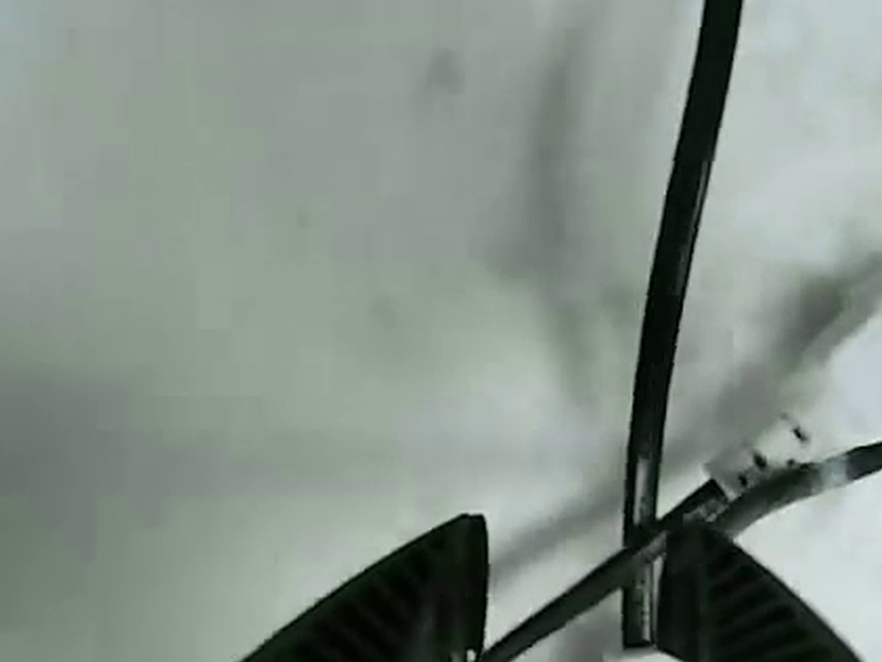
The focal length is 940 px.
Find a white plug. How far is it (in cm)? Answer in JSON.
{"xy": [874, 376], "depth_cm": 14.5}
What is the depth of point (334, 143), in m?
0.138
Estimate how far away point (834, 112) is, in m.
0.146
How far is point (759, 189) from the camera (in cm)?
14.7
